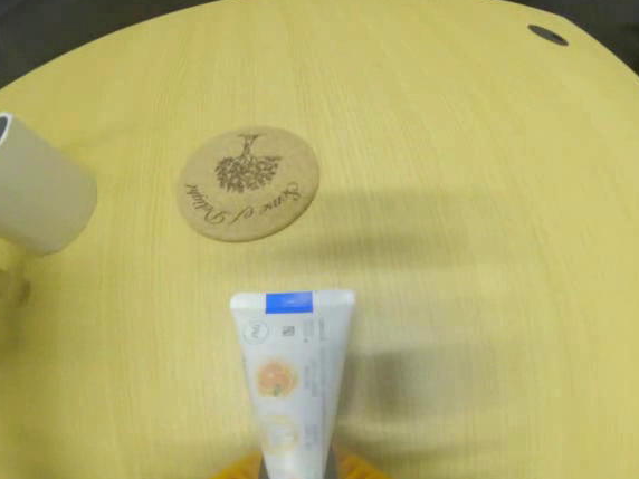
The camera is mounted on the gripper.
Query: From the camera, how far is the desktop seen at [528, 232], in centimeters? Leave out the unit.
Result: 21.2
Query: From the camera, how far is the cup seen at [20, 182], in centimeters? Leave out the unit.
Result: 17.0
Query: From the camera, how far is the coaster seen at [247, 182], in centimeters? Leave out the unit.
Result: 24.0
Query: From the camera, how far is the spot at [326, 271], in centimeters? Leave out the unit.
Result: 20.9
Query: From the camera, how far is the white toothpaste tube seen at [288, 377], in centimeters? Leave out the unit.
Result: 9.9
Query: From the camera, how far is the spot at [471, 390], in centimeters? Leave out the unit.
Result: 17.0
